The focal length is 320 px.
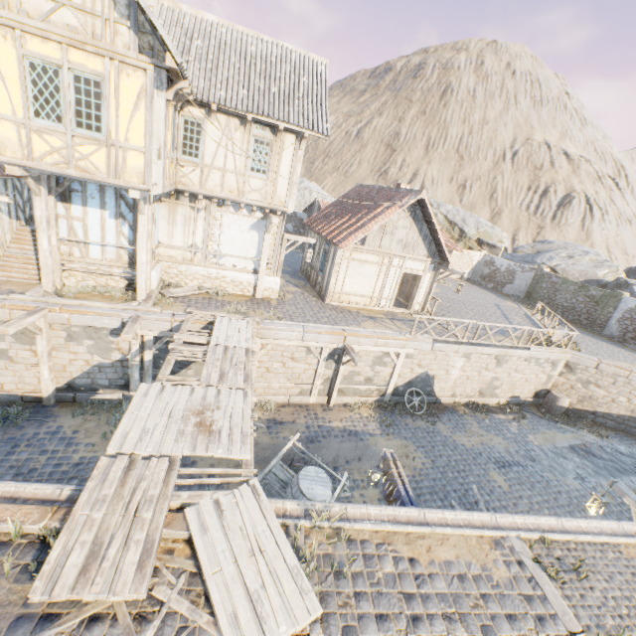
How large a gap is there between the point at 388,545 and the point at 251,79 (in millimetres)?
14485

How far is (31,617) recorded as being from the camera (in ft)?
11.7

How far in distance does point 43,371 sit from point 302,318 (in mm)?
8885

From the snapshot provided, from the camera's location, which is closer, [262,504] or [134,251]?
[262,504]

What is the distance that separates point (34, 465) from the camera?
853cm

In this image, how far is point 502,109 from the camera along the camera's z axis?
220ft

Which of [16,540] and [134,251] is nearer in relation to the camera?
[16,540]

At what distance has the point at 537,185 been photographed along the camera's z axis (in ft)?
179

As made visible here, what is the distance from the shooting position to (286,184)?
12.8 metres

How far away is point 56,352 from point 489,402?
19.0 meters

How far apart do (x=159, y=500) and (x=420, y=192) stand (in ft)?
46.7

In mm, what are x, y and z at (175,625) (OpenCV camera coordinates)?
(-1683, 3629, 3752)

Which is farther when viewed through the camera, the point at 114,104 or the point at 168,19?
the point at 168,19

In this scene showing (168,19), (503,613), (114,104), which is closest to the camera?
(503,613)

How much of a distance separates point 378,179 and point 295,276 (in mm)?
46673

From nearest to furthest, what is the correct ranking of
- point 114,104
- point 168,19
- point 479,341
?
point 114,104, point 168,19, point 479,341

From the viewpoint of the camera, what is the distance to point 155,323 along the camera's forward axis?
34.4 ft

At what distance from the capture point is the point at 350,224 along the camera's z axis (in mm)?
15875

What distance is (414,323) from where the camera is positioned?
44.9 ft

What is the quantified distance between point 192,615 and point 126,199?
11.4 metres

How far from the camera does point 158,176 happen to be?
8.97m

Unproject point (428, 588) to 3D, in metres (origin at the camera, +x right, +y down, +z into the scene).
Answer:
(1.65, 4.03, 4.73)

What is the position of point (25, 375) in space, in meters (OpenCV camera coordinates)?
(-9.37, 1.83, 10.18)
